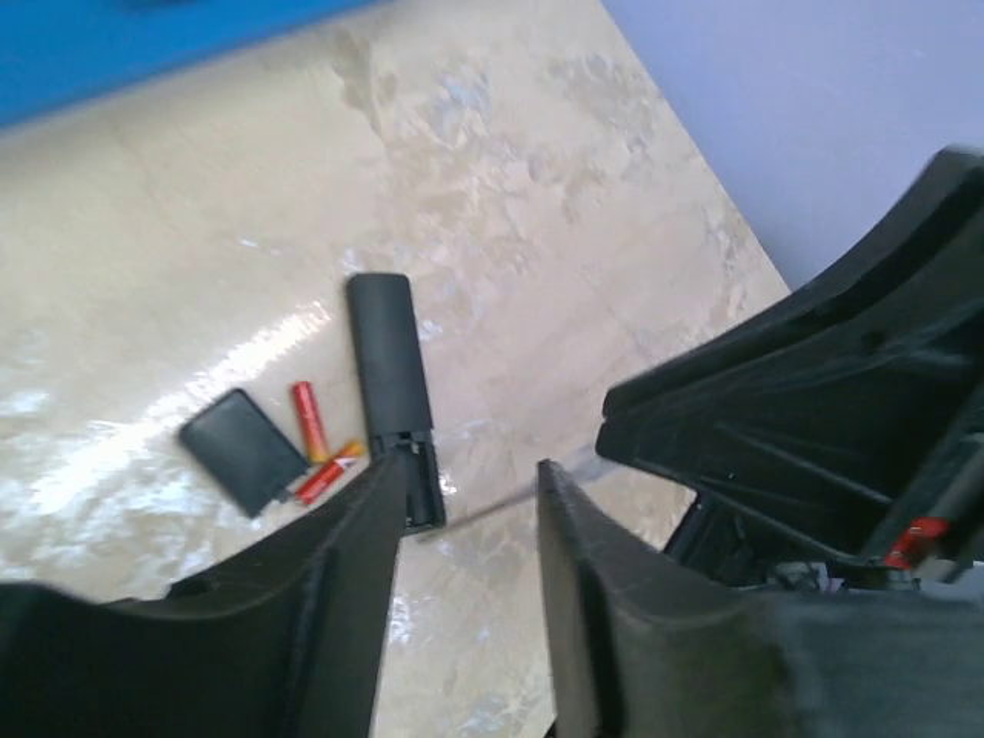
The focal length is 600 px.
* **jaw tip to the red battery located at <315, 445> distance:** 18.5 cm
